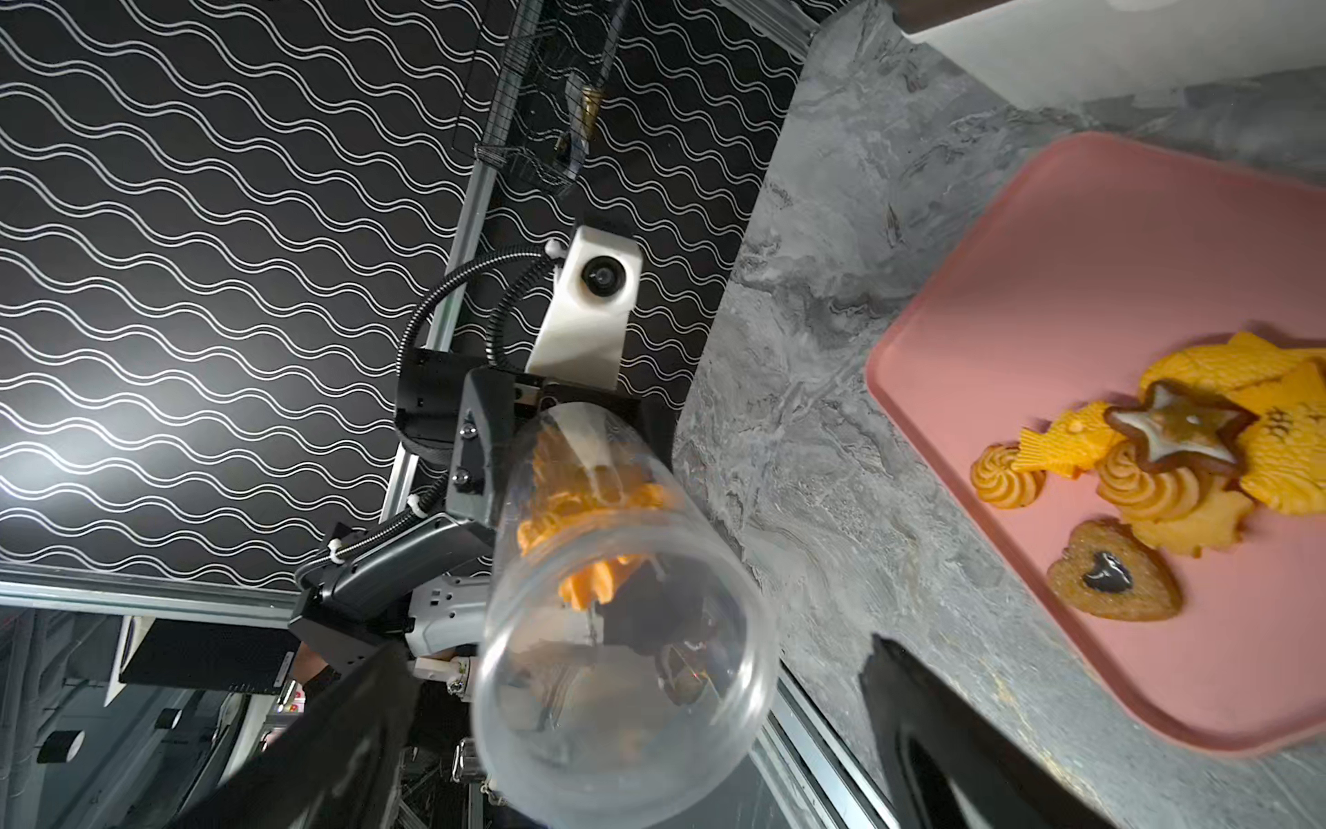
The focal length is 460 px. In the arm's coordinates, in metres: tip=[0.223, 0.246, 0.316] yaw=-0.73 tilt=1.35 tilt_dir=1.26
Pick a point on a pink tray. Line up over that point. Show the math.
Pink tray: pixel (1135, 251)
Going straight down, the gripper lands at: (646, 670)
Error right in the image ≈ 0.086 m
Error up in the image ≈ 0.227 m
Image right, in the arm's axes = (cos(yaw), sin(yaw)) = (cos(-0.73), sin(-0.73)) = (0.745, -0.667)
Image up, in the arm's axes = (-sin(yaw), cos(yaw)) = (0.667, 0.745)
Move = error right × image right + error up × image up = 0.086 × (0.745, -0.667) + 0.227 × (0.667, 0.745) = (0.215, 0.112) m
New position = tip + move = (0.223, 0.246) + (0.215, 0.112) = (0.438, 0.358) m
Distance to move = √(0.215² + 0.112²) = 0.242 m
Lined up before moving (within 0.02 m)? 0.242 ≥ 0.02, so no
